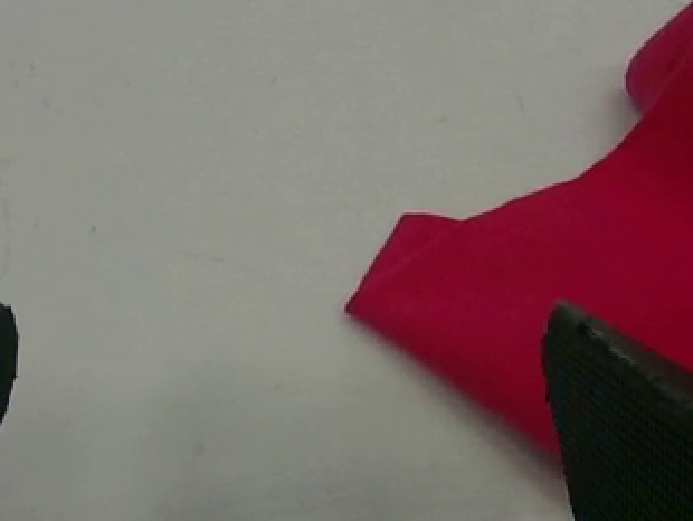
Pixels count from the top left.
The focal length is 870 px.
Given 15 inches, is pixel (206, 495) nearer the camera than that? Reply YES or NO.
YES
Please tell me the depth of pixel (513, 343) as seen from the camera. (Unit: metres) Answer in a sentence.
Pixel (513, 343) sits 0.21 metres from the camera.
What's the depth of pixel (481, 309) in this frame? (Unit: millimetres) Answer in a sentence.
The camera sees pixel (481, 309) at a depth of 215 millimetres.
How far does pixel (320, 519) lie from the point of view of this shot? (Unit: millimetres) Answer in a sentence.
The estimated depth of pixel (320, 519) from the camera is 202 millimetres.
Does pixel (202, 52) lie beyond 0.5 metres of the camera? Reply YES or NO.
NO
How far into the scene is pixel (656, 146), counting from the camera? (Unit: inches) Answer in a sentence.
Along the camera's viewing axis, pixel (656, 146) is 9 inches out.
